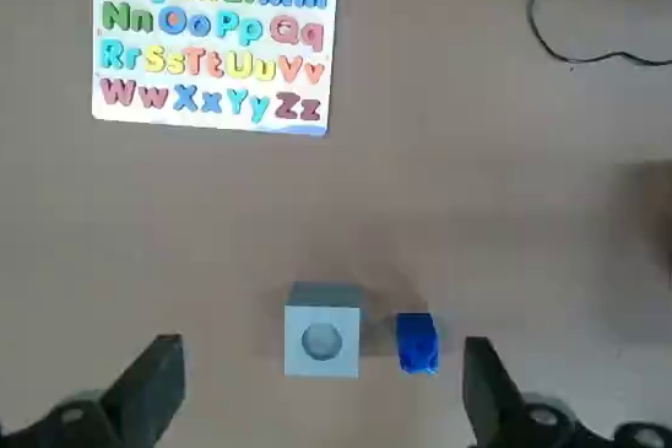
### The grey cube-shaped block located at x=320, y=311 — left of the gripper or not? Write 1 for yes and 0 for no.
1

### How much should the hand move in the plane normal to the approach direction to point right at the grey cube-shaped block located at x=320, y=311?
0.035 m to the left and 0.146 m down

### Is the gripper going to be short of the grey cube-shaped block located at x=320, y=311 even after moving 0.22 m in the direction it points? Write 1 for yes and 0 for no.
1

